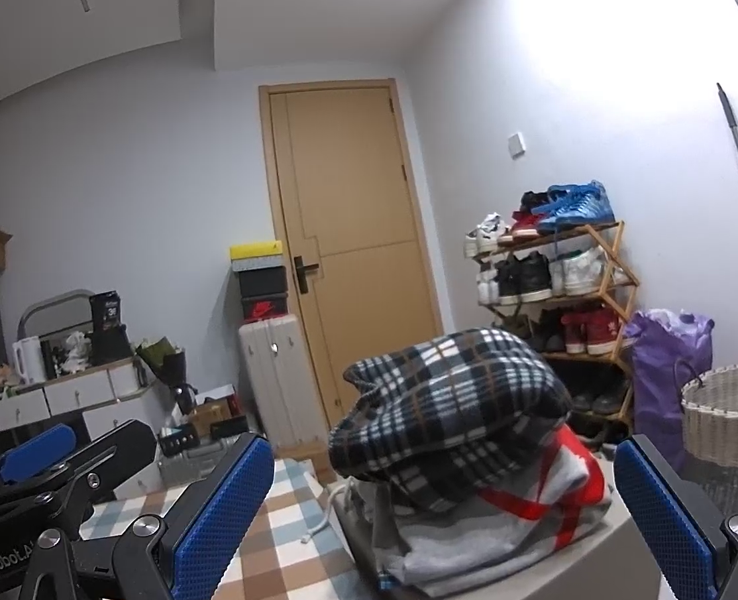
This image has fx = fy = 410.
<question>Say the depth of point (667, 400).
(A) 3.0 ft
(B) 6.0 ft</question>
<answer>A</answer>
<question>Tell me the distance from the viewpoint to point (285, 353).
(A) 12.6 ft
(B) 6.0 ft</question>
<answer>B</answer>
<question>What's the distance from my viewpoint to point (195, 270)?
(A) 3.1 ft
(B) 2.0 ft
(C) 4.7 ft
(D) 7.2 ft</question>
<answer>D</answer>
